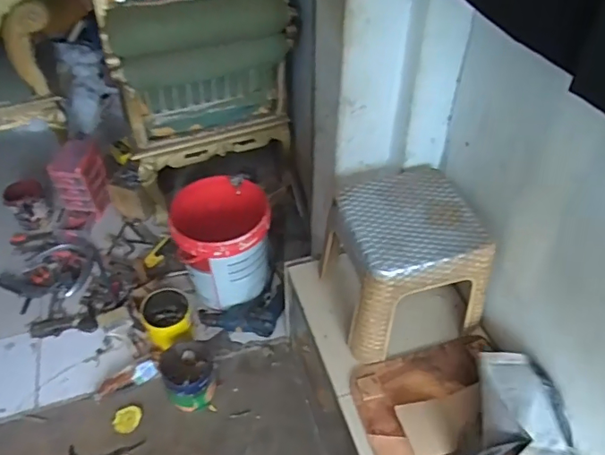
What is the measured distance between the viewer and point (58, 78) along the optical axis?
2.38 m

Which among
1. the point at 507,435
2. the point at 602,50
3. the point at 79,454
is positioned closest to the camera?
the point at 602,50

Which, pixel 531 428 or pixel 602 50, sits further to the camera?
pixel 531 428

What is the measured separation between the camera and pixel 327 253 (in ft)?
4.16

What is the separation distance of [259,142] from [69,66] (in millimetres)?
1212

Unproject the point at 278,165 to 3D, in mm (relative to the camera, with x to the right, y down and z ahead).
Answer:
(-95, -249, 2016)

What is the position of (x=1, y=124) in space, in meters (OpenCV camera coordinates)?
(-1.265, -0.434, 2.118)

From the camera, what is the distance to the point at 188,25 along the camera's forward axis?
154.9 cm

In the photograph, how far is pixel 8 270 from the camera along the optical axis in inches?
71.49

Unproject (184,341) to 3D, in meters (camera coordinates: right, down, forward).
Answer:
(-0.355, 0.344, 1.522)

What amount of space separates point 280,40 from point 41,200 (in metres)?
1.12

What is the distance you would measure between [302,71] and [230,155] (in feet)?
1.35

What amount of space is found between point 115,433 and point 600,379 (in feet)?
4.04

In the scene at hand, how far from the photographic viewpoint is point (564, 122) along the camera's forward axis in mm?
824

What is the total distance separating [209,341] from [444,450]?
2.782 feet

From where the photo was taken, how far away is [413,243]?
40.67 inches

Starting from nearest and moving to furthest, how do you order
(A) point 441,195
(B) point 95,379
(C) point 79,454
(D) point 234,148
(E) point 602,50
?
(E) point 602,50 < (A) point 441,195 < (C) point 79,454 < (B) point 95,379 < (D) point 234,148

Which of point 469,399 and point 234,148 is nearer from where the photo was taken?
point 469,399

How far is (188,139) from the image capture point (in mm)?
1791

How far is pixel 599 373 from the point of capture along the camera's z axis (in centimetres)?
89.1

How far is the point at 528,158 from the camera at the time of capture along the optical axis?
36.75 inches

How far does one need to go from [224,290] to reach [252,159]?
0.58m

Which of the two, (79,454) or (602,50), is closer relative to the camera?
(602,50)
